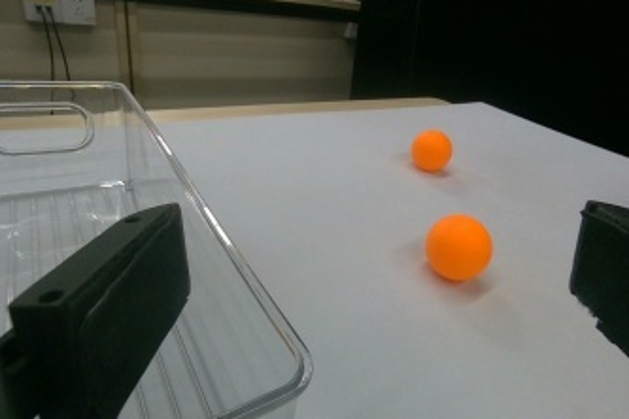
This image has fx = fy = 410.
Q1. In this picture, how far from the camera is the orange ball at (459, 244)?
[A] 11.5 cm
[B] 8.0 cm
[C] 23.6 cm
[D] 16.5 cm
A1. C

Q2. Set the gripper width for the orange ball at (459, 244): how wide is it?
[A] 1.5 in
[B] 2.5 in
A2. A

